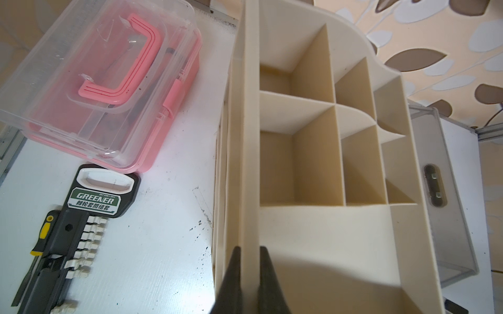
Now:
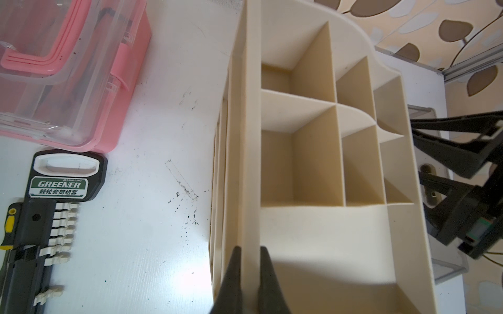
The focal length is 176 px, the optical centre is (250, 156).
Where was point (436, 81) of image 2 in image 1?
[469, 138]
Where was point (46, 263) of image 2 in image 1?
[68, 276]
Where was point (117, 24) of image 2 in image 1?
[176, 63]
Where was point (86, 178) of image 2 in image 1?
[120, 195]
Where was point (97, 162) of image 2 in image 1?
[132, 180]
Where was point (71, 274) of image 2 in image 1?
[87, 291]
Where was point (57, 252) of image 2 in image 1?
[79, 266]
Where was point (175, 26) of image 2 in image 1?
[220, 63]
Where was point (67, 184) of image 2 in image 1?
[102, 199]
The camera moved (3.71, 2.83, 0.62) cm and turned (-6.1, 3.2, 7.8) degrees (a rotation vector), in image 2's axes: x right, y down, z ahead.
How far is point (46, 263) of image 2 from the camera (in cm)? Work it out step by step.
Match in image 1: (68, 276)
Lens distortion: small, but non-square pixels can throw off triangulation
Depth: about 25.7 cm
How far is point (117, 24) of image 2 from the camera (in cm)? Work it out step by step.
Match in image 1: (176, 63)
Lens distortion: small, but non-square pixels can throw off triangulation
Depth: about 25.1 cm
